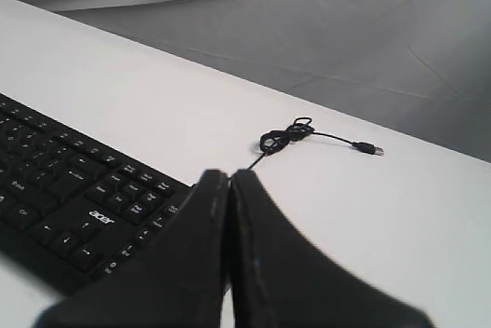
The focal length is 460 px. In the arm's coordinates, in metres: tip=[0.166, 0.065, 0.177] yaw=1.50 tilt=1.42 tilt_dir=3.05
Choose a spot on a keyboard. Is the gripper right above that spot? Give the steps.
Keyboard: at (28, 171)
Going straight down, the gripper lands: below the image
Gap right in the image ≈ -0.128 m
Gap up in the image ≈ 0.213 m
Image right, in the arm's axes = (cos(yaw), sin(yaw)) = (cos(1.50), sin(1.50)) = (0.071, 0.997)
Image up, in the arm's axes = (-sin(yaw), cos(yaw)) = (-0.997, 0.071)
Move = gap right × image right + gap up × image up = -0.128 × (0.071, 0.997) + 0.213 × (-0.997, 0.071) = (-0.221, -0.112) m
Goal = tip + move = (0.166, 0.065) + (-0.221, -0.112) = (-0.055, -0.047) m
Length of the move = √((-0.221)² + (-0.112)²) = 0.248 m
Lined up (within 0.02 m)? 0.248 ≥ 0.02, so no
